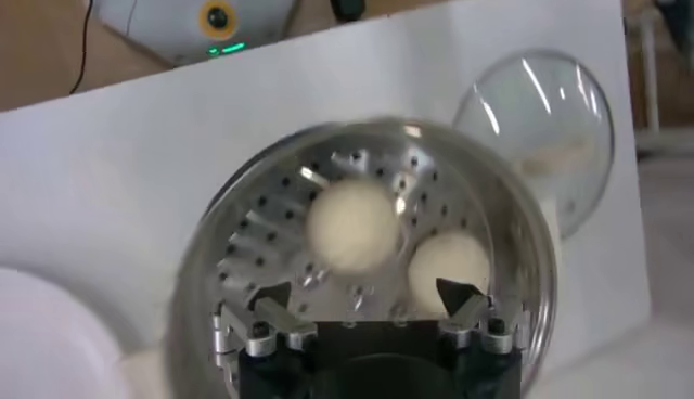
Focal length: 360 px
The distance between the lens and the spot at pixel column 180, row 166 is 16.0 in.
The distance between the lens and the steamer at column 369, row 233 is 10.8 in.
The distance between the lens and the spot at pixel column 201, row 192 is 16.3 in.
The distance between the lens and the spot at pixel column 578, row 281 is 23.0 in.
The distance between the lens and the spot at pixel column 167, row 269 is 16.4 in.
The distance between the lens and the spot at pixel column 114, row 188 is 15.4 in.
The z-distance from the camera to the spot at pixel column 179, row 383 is 9.6 in.
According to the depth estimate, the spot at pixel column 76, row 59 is 39.2 in from the camera.
